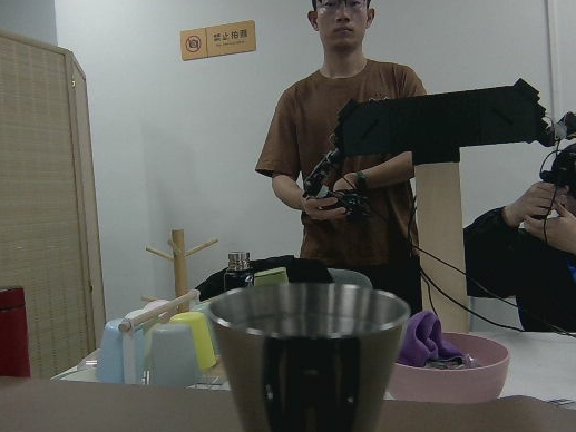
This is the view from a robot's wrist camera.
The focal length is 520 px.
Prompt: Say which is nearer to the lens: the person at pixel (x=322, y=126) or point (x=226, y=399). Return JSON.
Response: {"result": "point (x=226, y=399)"}

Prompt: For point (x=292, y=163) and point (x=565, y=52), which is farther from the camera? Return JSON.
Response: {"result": "point (x=565, y=52)"}

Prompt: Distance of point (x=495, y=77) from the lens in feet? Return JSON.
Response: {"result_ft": 7.8}

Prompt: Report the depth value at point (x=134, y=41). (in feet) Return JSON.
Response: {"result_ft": 9.0}

